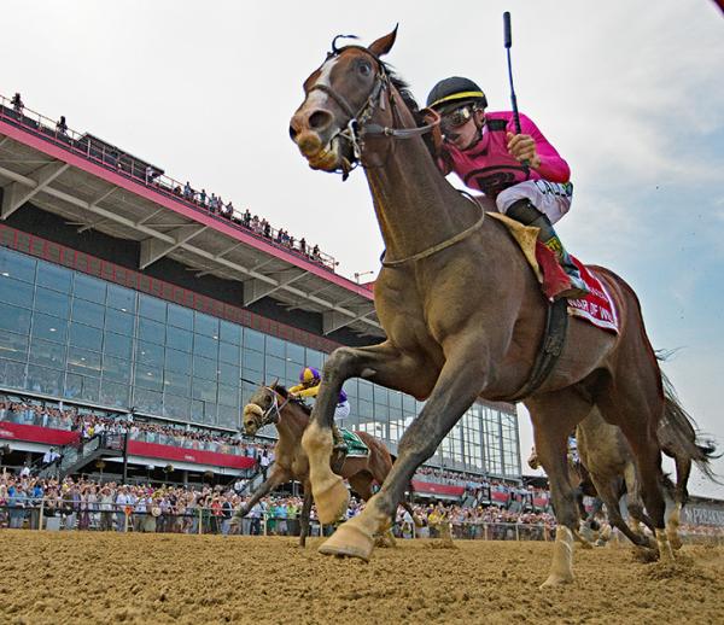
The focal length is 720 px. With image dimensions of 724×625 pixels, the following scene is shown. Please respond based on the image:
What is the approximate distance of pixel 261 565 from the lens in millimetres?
6148

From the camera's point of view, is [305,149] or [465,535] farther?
[465,535]

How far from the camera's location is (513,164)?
5.32 m

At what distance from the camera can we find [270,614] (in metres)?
3.14

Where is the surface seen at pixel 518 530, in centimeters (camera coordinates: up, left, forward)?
(-746, -535, 2453)

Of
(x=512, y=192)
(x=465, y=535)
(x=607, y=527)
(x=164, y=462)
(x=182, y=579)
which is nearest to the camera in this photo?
(x=182, y=579)

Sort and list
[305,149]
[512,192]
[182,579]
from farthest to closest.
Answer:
1. [512,192]
2. [182,579]
3. [305,149]

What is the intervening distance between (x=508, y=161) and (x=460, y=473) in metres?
48.1

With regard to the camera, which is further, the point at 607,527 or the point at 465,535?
the point at 465,535

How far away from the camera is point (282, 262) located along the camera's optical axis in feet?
119

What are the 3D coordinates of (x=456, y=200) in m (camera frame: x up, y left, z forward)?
(0.73, -0.62, 4.67)

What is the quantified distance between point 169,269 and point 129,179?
7.14 meters

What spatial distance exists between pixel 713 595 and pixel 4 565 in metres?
4.86

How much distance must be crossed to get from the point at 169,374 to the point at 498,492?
23.2 m

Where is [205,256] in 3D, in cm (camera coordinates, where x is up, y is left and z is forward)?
(270, 752, 3447)

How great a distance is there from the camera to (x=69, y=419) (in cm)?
2691

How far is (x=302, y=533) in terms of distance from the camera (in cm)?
1148

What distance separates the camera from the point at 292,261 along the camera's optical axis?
36.0 m

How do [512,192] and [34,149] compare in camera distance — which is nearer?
[512,192]

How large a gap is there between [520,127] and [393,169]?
1.33 m

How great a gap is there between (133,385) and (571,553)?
30.2 metres

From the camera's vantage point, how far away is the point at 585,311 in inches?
204

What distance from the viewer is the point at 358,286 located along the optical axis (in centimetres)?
4031
